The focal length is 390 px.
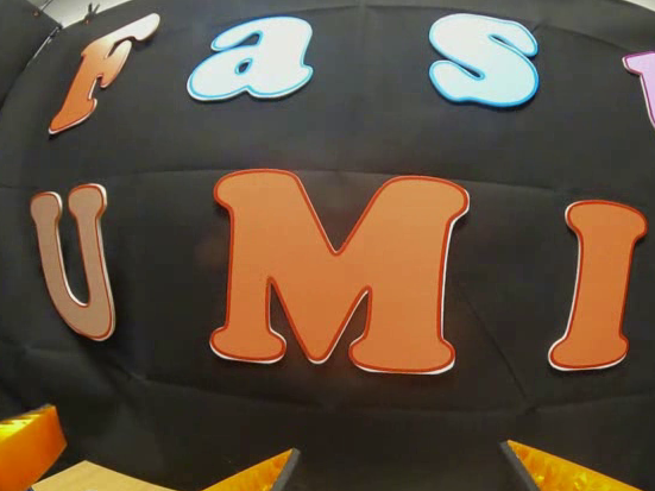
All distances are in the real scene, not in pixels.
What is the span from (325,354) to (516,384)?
0.946ft

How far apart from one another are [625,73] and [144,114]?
91.8cm

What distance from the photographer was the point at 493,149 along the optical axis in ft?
1.646

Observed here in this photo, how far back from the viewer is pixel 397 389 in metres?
0.502

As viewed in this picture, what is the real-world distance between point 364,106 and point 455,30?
0.282 m

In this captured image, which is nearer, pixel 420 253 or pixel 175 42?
pixel 420 253

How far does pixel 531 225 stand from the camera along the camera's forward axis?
474mm

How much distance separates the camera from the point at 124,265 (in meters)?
0.572

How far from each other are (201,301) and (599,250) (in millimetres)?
601

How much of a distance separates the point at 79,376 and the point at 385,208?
2.165ft

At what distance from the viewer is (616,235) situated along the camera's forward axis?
0.453 meters

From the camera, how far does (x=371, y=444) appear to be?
1.688ft

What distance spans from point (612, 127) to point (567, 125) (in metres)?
0.098

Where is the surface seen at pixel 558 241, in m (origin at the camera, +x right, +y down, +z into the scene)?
(0.323, -0.012, 0.467)

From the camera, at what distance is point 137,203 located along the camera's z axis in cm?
58.0

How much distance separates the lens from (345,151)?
535mm

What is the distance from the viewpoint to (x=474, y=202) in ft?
1.596

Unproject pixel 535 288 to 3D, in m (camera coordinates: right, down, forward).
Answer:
(0.288, 0.064, 0.469)

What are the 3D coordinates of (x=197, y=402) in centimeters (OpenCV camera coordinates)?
(-22.4, 28.3, 55.5)

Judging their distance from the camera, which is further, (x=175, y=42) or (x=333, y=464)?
(x=175, y=42)
